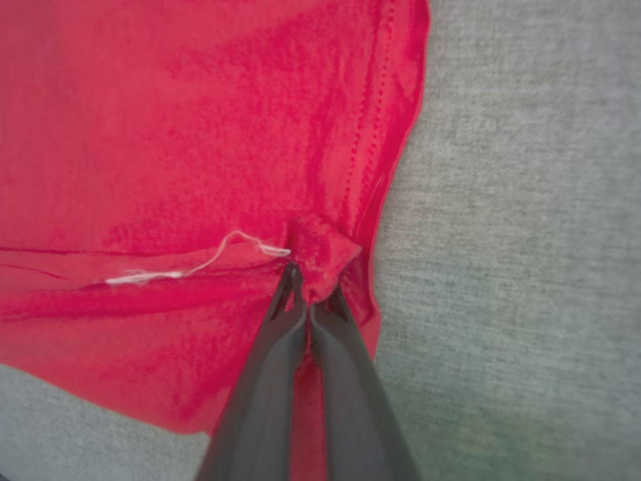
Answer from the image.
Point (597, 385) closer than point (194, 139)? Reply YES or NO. YES
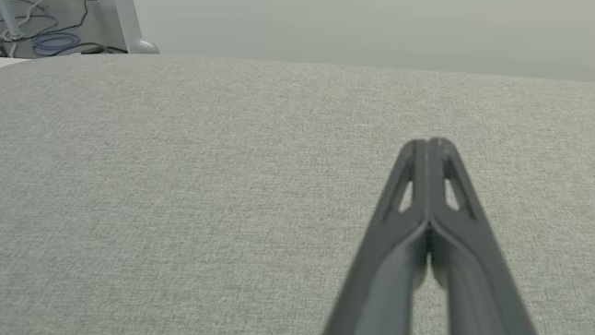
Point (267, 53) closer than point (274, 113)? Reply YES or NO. NO
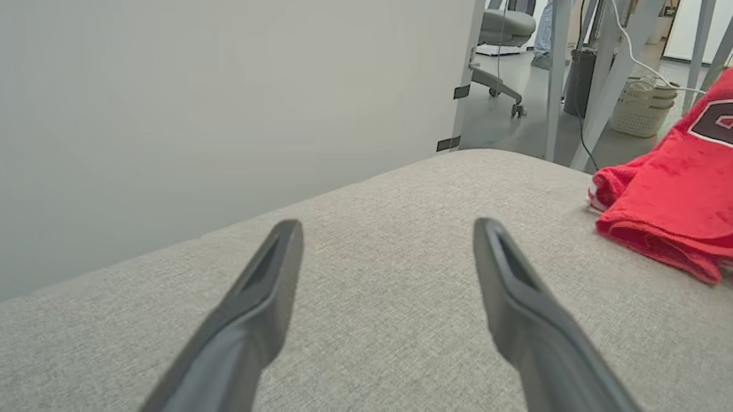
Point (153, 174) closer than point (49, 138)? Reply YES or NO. NO
